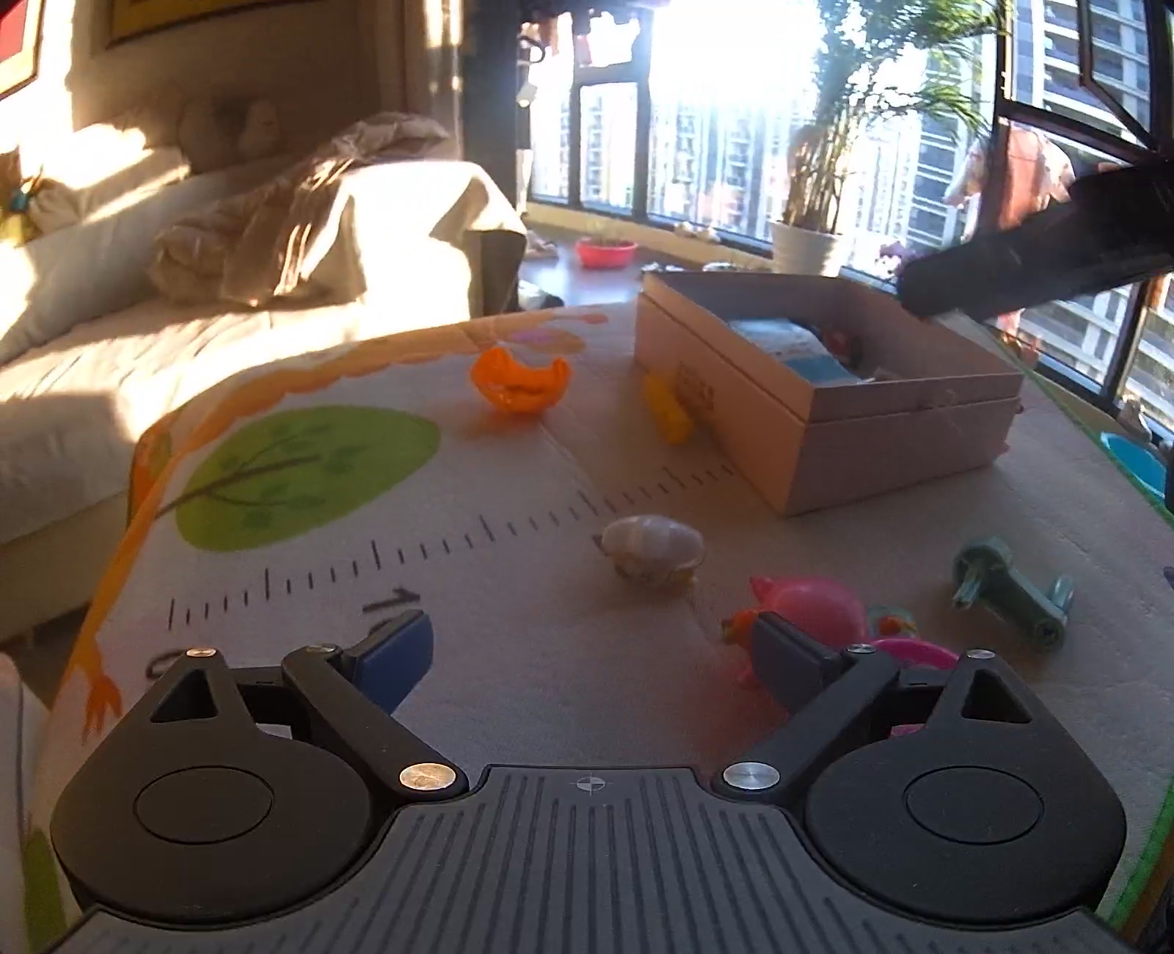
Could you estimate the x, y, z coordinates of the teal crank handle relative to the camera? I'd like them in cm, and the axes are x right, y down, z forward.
(18.5, 4.6, 18.1)
